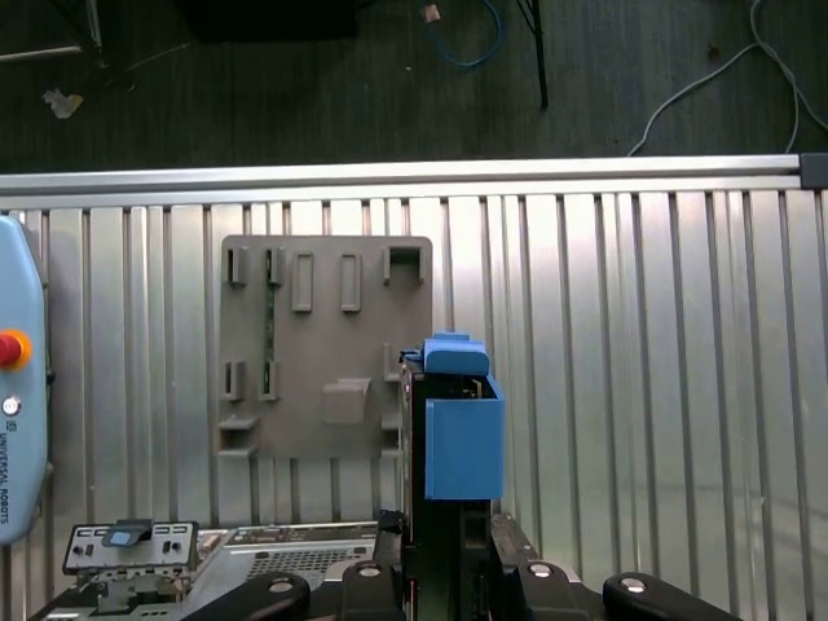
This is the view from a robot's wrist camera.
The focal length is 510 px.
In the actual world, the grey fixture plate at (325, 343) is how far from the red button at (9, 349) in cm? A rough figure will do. 27
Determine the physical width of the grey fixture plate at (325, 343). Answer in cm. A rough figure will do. 18
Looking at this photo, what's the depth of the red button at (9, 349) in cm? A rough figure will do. 44
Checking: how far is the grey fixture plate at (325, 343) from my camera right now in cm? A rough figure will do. 50
